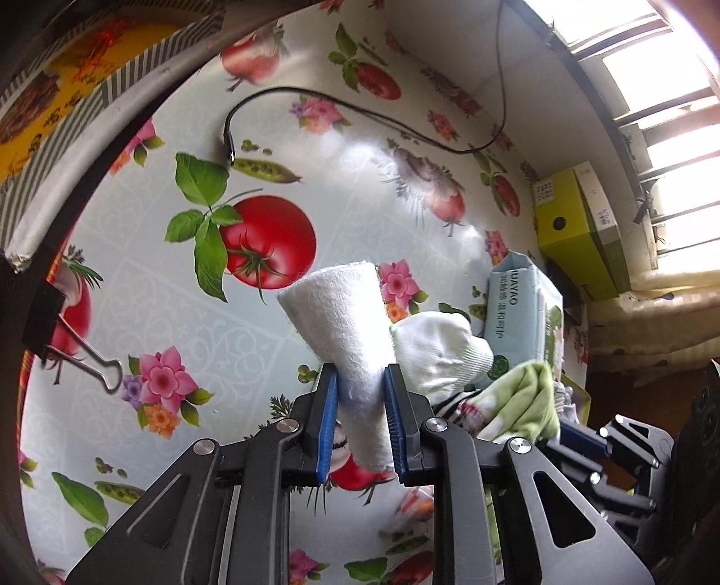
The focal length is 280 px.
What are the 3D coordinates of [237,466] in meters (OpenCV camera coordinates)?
(-0.035, 0.048, 0.065)

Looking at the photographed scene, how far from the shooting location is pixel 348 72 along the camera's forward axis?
0.771 feet

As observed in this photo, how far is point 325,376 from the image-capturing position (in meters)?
0.108

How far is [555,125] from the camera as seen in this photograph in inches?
12.20

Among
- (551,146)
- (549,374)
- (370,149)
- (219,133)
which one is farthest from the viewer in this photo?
(551,146)

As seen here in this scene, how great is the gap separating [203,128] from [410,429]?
0.232 m

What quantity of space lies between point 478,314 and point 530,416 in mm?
171

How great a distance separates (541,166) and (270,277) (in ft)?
1.752

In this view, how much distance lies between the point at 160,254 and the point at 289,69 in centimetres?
21.1

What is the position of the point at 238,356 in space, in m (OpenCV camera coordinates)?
(-0.074, 0.033, 0.158)

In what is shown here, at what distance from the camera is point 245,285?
166mm

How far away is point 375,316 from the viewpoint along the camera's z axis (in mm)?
125

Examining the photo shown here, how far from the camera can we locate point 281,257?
18.0cm

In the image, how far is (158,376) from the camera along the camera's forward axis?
131 mm

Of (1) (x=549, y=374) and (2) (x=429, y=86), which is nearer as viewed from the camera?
(1) (x=549, y=374)

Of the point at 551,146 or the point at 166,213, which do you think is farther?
the point at 551,146

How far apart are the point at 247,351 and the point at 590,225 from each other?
1.516 feet

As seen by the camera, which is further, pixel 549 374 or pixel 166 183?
pixel 166 183

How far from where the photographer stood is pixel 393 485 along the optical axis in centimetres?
19.3

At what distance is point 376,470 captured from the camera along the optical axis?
0.383 feet

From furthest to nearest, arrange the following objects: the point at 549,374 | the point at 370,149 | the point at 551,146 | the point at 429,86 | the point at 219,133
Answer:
1. the point at 551,146
2. the point at 429,86
3. the point at 370,149
4. the point at 219,133
5. the point at 549,374

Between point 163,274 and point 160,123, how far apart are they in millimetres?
115

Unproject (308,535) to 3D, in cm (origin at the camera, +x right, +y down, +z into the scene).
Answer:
(-3.8, 18.0, 15.4)
